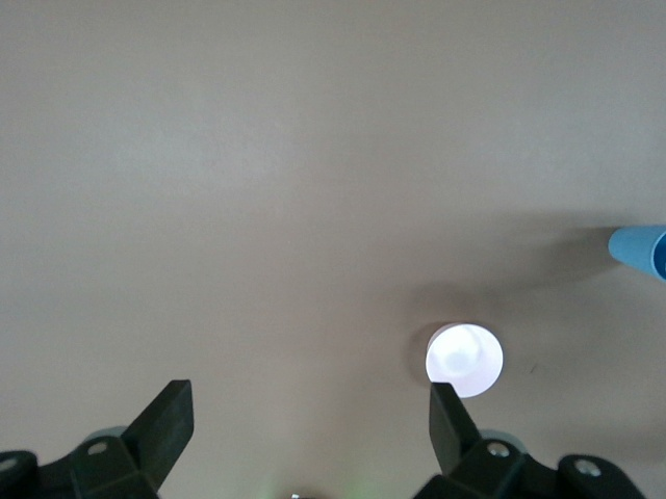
- Please tell me the depth of the pink bowl at (465, 360) as seen from the camera. Report lengths in cm. A rough figure will do.
- Approx. 64cm.
- 100cm — is the point at (46, 355) closer than that to the camera?
- Yes.
- Camera distance of the point at (532, 138)? Report lengths in cm. A rough figure will do.
- Approx. 60cm.
- At what distance from the camera does the point at (413, 51) appear? Report lengths in cm. A rough figure will do.
- Approx. 58cm.
- Depth reading at the point at (62, 417)? Report lengths in cm. A rough figure will do.
- Approx. 67cm.
- At what distance from the camera does the point at (41, 334) appear? Report lengths in cm. A rough figure will do.
- Approx. 65cm.
